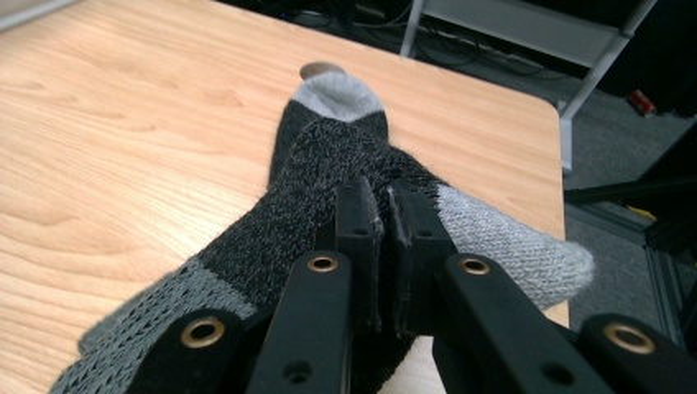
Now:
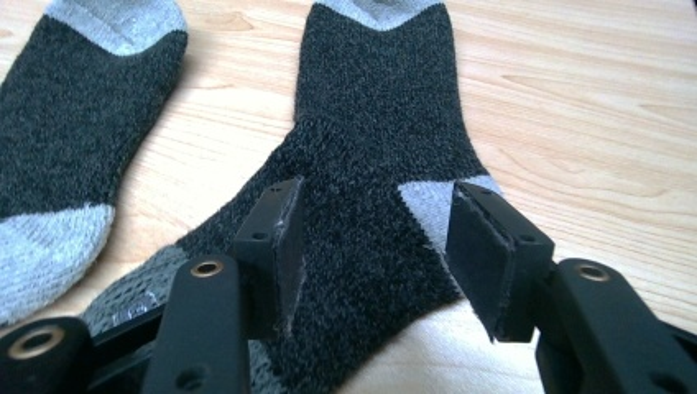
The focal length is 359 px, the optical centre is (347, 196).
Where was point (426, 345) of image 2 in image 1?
hidden
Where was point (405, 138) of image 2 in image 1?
hidden
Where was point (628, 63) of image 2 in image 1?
[507, 165]
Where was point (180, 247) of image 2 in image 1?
[181, 274]
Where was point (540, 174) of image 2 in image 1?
hidden
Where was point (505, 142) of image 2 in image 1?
hidden
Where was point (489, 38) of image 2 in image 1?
[416, 135]
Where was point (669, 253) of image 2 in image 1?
hidden
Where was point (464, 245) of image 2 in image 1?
on the gripper
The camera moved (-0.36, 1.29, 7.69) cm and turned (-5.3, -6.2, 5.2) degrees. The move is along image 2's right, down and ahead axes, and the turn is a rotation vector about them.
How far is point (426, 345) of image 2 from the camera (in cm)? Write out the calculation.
Same point in image 1: hidden, so can't triangulate
Estimated depth ≈ 13.3 cm
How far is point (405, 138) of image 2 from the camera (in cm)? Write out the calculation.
Same point in image 1: hidden, so can't triangulate
Estimated depth ≈ 17.1 cm
